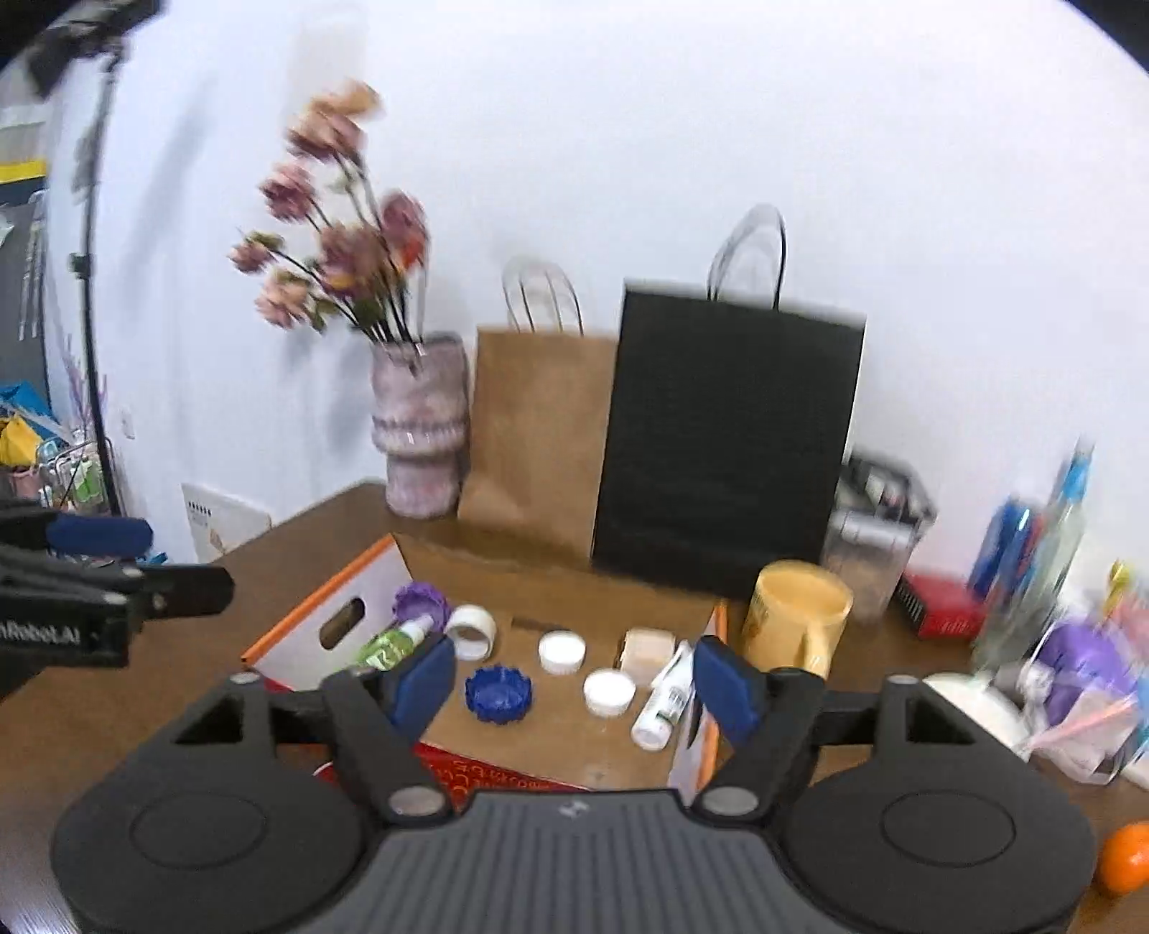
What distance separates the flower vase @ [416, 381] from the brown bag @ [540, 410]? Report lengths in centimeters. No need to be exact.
16
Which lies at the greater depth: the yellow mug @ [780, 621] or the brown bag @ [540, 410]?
brown bag
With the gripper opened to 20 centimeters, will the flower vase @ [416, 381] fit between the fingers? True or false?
true
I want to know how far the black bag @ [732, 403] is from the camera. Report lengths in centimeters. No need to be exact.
52
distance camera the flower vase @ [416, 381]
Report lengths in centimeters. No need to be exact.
64
